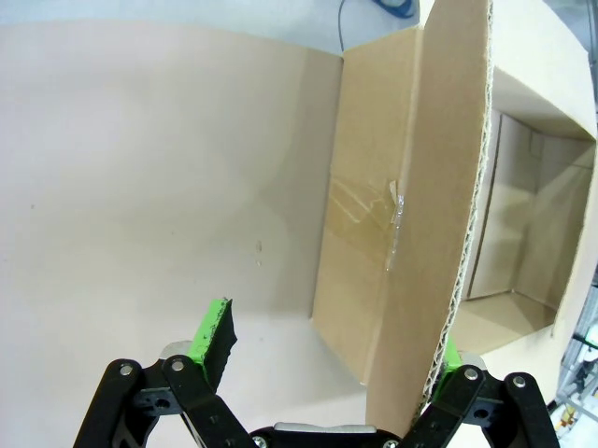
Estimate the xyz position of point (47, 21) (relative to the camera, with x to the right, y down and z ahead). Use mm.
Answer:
(-193, -159, 170)

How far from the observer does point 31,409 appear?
22.9cm

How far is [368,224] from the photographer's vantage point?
23.0 centimetres

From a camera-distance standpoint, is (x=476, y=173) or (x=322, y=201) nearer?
(x=476, y=173)

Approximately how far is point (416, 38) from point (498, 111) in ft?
0.773

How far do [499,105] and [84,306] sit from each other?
1.497 feet

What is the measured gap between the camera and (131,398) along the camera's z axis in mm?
82

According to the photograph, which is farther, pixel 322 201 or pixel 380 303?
pixel 322 201

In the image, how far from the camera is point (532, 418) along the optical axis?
0.222ft

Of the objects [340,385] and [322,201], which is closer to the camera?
[322,201]

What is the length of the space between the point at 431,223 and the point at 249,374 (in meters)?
0.249

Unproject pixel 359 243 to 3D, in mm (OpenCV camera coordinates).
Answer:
(43, 10, 241)

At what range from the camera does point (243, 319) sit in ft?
0.959

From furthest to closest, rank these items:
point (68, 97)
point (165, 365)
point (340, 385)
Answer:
point (340, 385) → point (68, 97) → point (165, 365)

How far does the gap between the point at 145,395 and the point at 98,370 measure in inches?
9.00

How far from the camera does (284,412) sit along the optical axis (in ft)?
1.112

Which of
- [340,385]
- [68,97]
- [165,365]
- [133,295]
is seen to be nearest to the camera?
[165,365]

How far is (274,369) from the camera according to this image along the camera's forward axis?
0.319 metres

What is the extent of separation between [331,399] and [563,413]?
1836mm

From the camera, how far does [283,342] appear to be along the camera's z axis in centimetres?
31.4

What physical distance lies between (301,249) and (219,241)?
0.238 ft

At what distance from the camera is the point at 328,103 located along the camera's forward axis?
10.68 inches

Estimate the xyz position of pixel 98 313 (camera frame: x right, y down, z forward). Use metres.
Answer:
(-0.167, 0.070, 0.242)
